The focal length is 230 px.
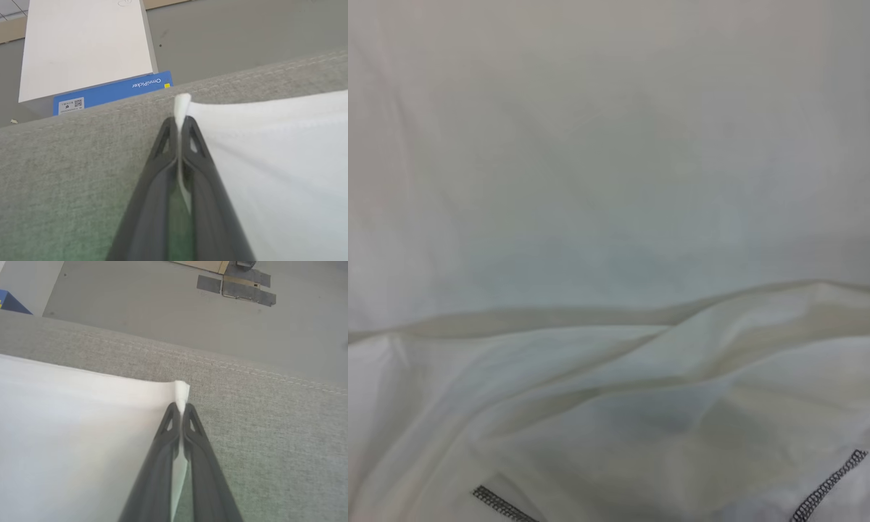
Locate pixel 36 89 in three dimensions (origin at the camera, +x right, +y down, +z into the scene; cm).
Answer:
(-22.5, -6.7, 36.3)

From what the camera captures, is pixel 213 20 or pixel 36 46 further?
pixel 213 20

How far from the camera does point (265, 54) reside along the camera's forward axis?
1.679ft

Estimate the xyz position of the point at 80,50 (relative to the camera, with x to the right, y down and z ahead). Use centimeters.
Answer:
(-16.0, -13.7, 37.5)

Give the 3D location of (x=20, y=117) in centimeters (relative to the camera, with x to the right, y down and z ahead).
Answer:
(-35.2, -3.0, 51.4)

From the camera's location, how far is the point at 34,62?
37.8cm

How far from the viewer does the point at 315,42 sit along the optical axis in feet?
1.660

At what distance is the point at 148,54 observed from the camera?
355 mm

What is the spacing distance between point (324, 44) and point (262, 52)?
0.461 feet

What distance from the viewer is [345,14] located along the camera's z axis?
51.8cm

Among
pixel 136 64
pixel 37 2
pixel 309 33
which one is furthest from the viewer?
pixel 309 33

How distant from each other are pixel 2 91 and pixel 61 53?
0.948 ft

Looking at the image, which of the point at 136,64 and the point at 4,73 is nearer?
the point at 136,64

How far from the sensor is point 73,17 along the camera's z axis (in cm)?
40.0

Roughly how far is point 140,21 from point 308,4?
44.4 centimetres

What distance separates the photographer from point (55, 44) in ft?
1.261

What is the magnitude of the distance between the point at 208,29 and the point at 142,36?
24.2cm

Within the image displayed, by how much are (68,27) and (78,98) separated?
0.479 ft

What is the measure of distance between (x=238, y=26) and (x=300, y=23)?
14.5 centimetres

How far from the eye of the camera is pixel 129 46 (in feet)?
1.196

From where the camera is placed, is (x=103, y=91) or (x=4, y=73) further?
(x=4, y=73)

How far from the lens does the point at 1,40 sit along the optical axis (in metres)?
0.568

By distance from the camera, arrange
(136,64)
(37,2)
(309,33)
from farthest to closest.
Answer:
(309,33) → (37,2) → (136,64)
